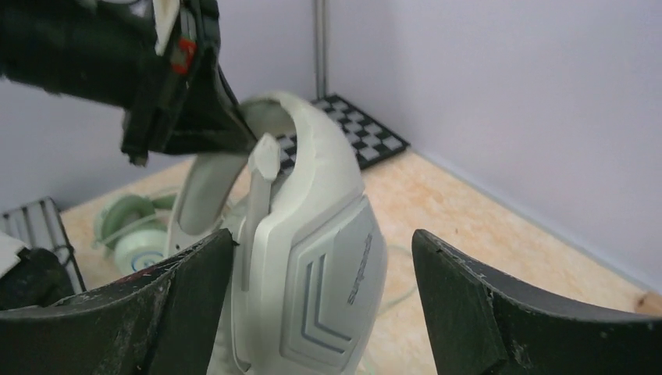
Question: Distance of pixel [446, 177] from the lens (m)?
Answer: I'd estimate 0.76 m.

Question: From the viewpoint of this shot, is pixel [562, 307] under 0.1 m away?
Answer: Yes.

